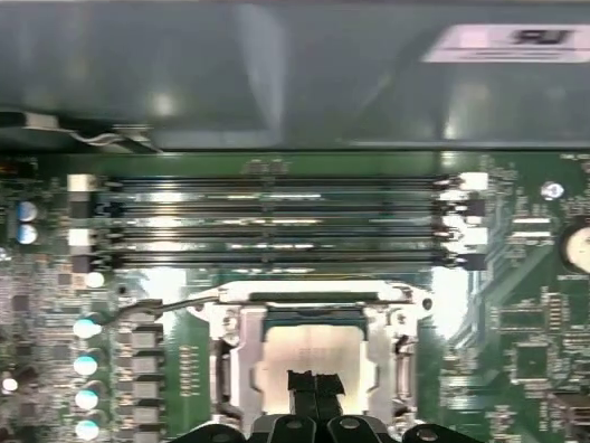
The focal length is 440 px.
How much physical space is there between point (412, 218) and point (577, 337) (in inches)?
3.49

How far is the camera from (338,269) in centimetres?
18.4

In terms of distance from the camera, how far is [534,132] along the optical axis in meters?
0.155

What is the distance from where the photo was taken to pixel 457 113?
12.6 cm

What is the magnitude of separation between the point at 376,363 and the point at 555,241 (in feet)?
0.303

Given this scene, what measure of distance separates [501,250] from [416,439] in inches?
4.17

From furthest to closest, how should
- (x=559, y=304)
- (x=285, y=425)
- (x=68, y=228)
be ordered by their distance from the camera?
(x=559, y=304) → (x=68, y=228) → (x=285, y=425)

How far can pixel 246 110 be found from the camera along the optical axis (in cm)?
12.6

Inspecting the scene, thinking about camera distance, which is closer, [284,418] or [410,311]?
[284,418]

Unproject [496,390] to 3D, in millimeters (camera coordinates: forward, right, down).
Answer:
(189, 87, 73)

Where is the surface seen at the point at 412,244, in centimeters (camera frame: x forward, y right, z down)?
(18.4, 4.9, 1.0)

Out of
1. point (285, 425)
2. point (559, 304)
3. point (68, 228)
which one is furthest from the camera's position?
point (559, 304)

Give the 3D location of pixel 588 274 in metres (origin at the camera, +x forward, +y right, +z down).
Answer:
(0.188, 0.125, 0.023)

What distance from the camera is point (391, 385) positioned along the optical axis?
18.1 centimetres

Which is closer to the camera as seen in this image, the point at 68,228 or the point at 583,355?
the point at 68,228

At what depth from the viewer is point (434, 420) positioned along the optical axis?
0.188 metres

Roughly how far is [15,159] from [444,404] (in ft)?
0.681

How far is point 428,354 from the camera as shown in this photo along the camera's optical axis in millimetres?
188

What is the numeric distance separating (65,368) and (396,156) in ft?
0.543

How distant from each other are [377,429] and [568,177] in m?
0.139

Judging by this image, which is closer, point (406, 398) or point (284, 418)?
point (284, 418)

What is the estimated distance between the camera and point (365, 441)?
0.106 m

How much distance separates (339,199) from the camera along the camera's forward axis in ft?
0.601
